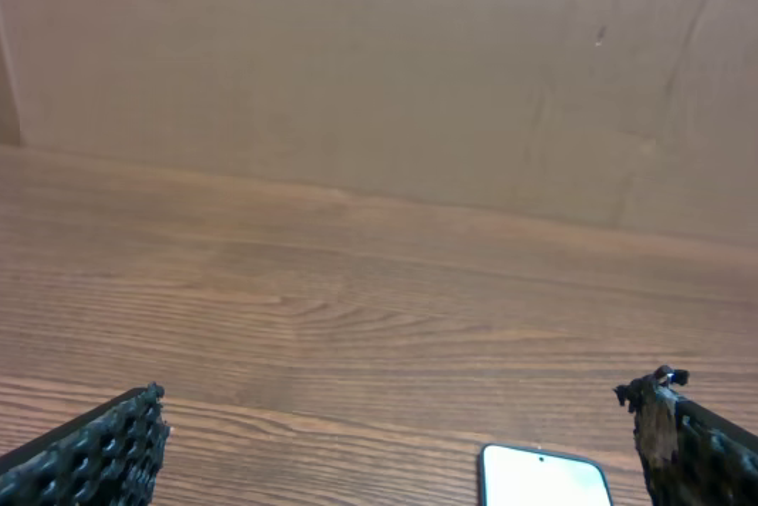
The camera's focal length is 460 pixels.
Q1. left or right of the gripper, the phone seen at column 530, row 476?
a. right
b. left
A1. a

Q2. What vertical offset, in the gripper frame, lies between the phone seen at column 530, row 476 and the gripper's approach axis?
a. down by 16.8 centimeters
b. up by 16.8 centimeters
A2. a

Q3. Does the TCP fall short of the phone seen at column 530, row 476 after 30 centimeters along its heading?
a. Yes
b. No
A3. b

